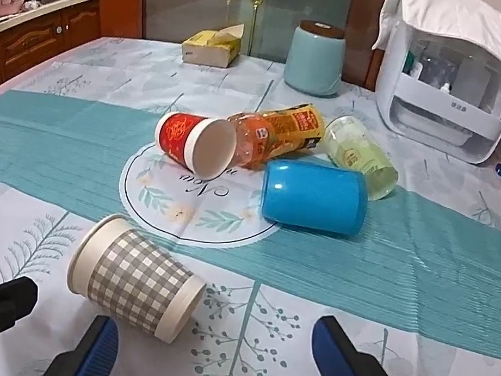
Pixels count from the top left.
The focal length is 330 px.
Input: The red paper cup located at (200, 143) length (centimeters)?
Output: 9.3 centimeters
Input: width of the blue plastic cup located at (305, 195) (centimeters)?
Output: 6.3 centimeters
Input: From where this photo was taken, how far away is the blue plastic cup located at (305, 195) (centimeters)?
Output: 30.3 centimeters
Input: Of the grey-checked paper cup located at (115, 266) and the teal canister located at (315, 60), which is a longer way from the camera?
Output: the teal canister
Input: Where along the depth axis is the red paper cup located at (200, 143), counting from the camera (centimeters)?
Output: 33.5 centimeters
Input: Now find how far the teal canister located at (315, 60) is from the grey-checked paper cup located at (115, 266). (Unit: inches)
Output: 20.4 inches
